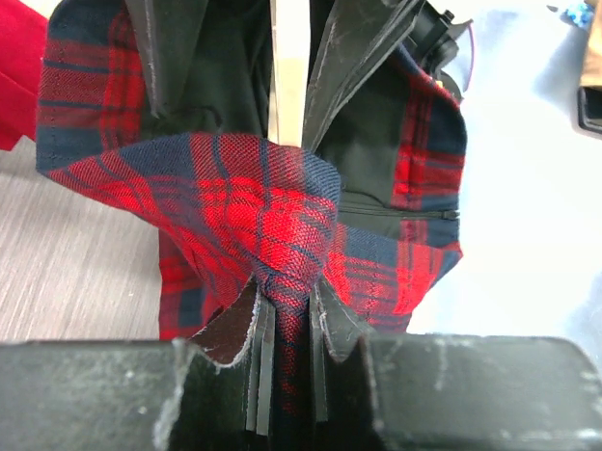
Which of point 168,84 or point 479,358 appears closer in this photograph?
point 479,358

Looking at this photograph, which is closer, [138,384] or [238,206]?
[138,384]

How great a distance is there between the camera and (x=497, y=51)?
2.005 feet

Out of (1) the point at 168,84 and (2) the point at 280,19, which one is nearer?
(2) the point at 280,19

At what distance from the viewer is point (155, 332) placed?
407mm

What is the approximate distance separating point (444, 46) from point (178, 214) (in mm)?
394

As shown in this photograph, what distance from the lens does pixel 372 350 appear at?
0.038 m

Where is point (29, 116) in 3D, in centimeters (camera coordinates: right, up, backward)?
(-22.7, 9.1, -31.2)

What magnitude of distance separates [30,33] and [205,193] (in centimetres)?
25.6

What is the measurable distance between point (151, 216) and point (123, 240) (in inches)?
11.50

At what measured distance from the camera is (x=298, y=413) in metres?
0.095

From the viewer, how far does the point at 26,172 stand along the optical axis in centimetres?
43.3

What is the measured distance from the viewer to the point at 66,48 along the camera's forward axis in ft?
0.578

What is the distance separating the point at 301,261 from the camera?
105 millimetres

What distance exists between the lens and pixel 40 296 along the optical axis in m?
0.398

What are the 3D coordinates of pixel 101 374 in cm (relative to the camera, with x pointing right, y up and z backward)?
(-1.7, -1.3, -3.2)

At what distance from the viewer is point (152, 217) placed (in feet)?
0.563

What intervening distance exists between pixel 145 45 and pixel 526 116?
613 millimetres

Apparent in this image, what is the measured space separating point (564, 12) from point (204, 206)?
2.658ft

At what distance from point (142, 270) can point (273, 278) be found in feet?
1.193

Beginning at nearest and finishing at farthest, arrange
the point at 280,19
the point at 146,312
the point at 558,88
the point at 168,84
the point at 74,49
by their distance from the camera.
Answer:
the point at 280,19
the point at 168,84
the point at 74,49
the point at 146,312
the point at 558,88

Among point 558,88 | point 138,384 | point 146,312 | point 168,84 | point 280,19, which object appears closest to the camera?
point 138,384

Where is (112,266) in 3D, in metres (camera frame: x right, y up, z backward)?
(-0.211, -0.046, -0.419)
